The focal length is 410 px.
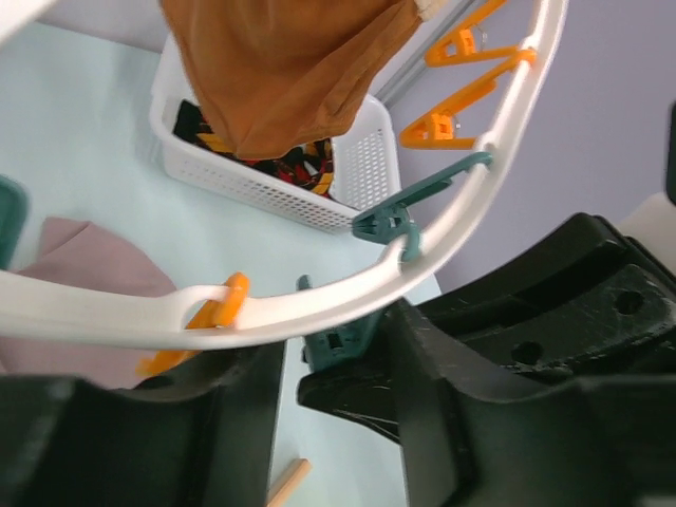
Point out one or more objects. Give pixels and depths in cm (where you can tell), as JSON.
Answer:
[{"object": "white basket", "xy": [359, 174], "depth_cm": 69.2}, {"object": "checked socks", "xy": [285, 163]}, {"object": "plain orange garment", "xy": [285, 63]}]

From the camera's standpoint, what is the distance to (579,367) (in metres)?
0.12

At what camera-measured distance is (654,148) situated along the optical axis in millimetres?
555

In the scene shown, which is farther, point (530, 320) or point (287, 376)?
point (287, 376)

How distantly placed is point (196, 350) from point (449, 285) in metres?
0.74

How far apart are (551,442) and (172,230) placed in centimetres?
50.7

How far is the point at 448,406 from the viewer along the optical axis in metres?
0.07

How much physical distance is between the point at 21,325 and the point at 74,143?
1.624 feet

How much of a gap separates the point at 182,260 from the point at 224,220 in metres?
0.08

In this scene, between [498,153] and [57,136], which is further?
[57,136]

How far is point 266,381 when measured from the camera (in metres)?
0.12

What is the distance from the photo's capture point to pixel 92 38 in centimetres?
55.2

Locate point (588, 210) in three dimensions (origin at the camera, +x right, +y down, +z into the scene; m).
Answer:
(0.360, -0.067, 0.618)

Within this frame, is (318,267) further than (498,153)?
Yes

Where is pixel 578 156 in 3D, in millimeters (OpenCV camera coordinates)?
(348, -148, 625)

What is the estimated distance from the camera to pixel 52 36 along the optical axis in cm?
52.1

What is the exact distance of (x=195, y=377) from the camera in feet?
0.27

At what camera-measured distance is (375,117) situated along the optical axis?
69.7 centimetres
